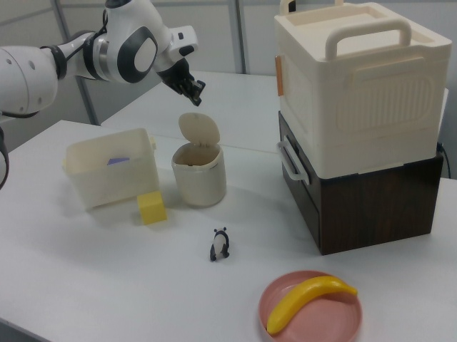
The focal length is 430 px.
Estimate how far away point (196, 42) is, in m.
0.942
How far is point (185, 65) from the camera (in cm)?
100.0
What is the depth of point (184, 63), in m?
0.998
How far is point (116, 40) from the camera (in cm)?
82.8
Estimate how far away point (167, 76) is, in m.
0.993
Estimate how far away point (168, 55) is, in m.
0.938
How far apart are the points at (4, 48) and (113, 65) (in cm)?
21.8
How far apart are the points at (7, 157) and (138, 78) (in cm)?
34.0
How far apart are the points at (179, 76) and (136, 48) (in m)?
0.180
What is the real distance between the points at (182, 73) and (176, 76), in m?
0.017
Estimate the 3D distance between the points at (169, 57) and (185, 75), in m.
0.076
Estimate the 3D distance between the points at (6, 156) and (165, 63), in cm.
44.5
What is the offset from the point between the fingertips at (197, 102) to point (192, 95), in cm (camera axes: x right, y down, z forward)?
-0.9, -1.0, -5.1
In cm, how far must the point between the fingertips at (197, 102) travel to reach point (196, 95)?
7.6
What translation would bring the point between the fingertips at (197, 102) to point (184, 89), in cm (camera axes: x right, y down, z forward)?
-2.5, -1.8, -8.2
